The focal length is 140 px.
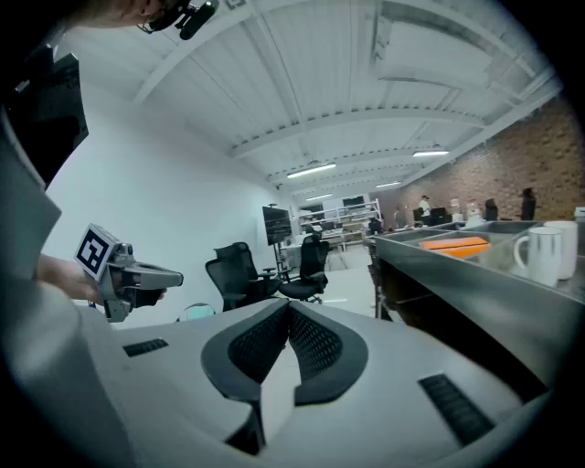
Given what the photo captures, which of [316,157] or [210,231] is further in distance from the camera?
[316,157]

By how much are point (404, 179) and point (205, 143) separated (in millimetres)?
5411

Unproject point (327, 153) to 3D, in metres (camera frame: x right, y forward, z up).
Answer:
(0.905, 2.925, 1.904)

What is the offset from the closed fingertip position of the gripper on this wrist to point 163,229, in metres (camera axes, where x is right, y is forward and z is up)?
(-1.189, 0.941, 0.092)

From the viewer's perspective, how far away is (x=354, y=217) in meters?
3.867

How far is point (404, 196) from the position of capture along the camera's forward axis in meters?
3.672

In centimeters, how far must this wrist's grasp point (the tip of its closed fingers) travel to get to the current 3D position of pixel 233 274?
150.3

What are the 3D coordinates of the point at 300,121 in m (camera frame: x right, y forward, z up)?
(0.167, 1.739, 1.697)

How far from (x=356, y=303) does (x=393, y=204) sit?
367.9cm

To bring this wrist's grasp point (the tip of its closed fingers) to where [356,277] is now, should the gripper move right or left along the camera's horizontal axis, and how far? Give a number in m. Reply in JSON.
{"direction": "right", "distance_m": 1.367}

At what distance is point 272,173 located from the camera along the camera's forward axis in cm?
349.0

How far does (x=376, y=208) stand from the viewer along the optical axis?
3.789 meters

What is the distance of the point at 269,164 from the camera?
119.80 inches

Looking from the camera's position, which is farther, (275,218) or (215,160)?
(275,218)

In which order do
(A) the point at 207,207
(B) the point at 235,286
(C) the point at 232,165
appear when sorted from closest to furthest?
(B) the point at 235,286
(A) the point at 207,207
(C) the point at 232,165

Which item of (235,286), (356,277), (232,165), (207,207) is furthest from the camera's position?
(356,277)

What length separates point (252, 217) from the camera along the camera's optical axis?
2.511m

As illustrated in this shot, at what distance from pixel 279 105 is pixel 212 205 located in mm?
1626

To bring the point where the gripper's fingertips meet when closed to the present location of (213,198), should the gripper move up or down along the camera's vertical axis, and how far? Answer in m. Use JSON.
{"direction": "up", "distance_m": 0.527}

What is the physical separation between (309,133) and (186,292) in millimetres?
2790

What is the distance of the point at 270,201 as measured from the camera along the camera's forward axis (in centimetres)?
326.2

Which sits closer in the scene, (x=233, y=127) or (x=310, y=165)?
(x=233, y=127)

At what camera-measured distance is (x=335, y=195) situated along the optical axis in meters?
4.198

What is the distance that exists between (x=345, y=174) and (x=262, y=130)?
289.8 cm

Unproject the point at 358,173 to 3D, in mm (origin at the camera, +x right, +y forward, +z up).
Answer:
(2154, 3826, 1885)

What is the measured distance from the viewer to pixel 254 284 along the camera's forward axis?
5.333 feet

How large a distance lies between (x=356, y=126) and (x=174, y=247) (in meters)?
3.259
